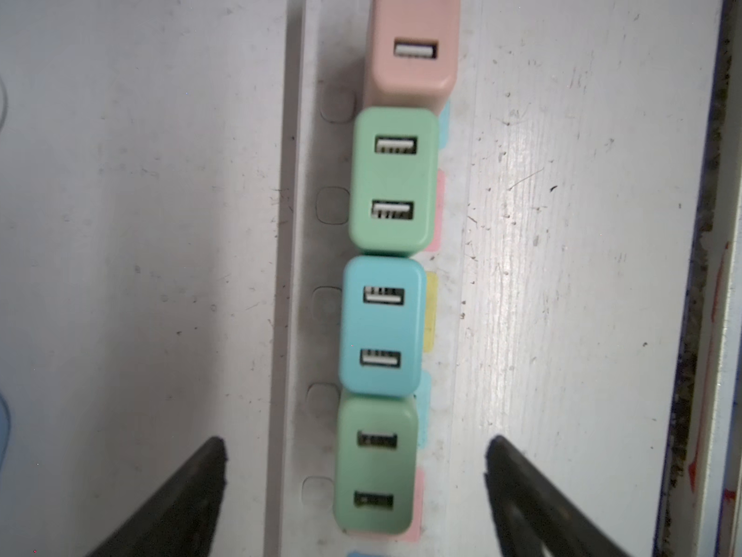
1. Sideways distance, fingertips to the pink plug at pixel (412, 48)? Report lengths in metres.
Right: 0.018 m
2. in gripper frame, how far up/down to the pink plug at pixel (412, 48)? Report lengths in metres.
Up: 0.101 m
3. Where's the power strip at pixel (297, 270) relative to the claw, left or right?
Left
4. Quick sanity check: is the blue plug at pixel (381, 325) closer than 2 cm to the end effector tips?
No
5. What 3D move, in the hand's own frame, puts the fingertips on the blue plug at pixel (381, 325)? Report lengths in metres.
Right: 0.009 m, then up: 0.031 m, then forward: 0.017 m
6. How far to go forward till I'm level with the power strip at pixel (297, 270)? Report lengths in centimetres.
6.7 cm
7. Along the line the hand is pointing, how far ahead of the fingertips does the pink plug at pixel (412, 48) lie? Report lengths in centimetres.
4.8 cm
